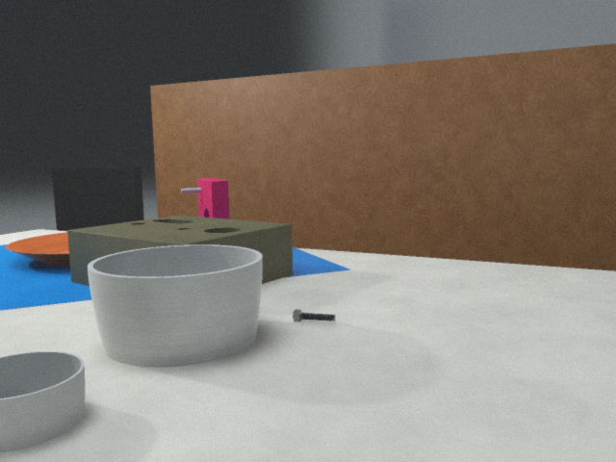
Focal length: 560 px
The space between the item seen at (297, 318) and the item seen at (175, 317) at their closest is 0.033 m.
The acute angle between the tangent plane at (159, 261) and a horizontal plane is 87 degrees.
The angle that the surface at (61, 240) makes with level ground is 29 degrees.
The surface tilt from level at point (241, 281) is 87 degrees.
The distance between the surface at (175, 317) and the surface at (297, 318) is 0.126 m.
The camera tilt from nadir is 82 degrees.
